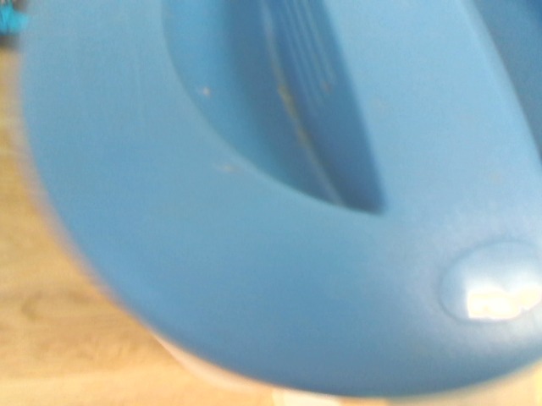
The spot at (197, 370) or the spot at (11, 16), farther from camera? Reply in plain English.
Answer:
When the spot at (197, 370) and the spot at (11, 16) are compared by camera distance, the farther is the spot at (11, 16).
I need the actual distance from the spot at (44, 246) to the spot at (11, 16), not the on-screen one. I need it in cm. Reply in plain English.
Answer:
The actual distance between the spot at (44, 246) and the spot at (11, 16) is close to 18.4 cm.
camera to the spot at (60, 315) distance pls
I need it in cm. Reply in plain English.
Answer:
The camera sees the spot at (60, 315) at a depth of 31.4 cm.
Distance of the spot at (13, 234) relative to the spot at (60, 315) (cm)? Reply in plain English.
Answer:
distance from the spot at (60, 315) to the spot at (13, 234) is roughly 6.4 cm
